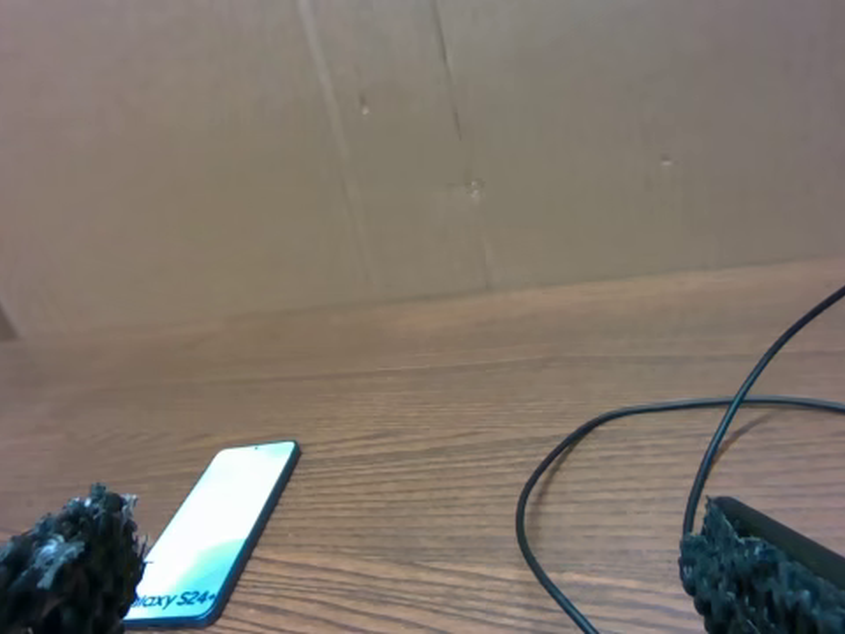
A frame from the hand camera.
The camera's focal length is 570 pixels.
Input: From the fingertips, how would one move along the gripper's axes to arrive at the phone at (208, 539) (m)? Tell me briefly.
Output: The phone at (208, 539) is 0.147 metres to the left, 0.225 metres down and 0.212 metres forward.
